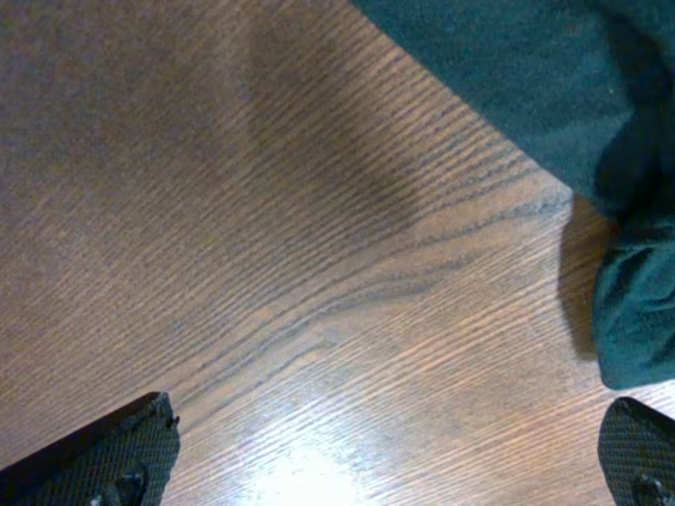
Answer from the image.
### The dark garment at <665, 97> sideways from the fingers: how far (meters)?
0.070 m to the right.

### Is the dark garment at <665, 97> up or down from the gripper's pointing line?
Move up.

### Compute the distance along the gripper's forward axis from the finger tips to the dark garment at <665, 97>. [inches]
Looks like 1.9 in.

